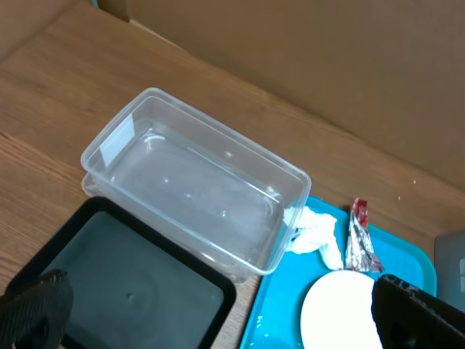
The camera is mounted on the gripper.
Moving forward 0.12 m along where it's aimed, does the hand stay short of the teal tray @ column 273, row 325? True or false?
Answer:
True
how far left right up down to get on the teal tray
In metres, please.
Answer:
0.078 m to the right and 0.351 m down, roughly.
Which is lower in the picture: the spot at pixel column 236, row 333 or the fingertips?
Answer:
In the picture, the spot at pixel column 236, row 333 appears lower than the fingertips.
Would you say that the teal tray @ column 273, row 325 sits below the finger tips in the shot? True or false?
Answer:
True.
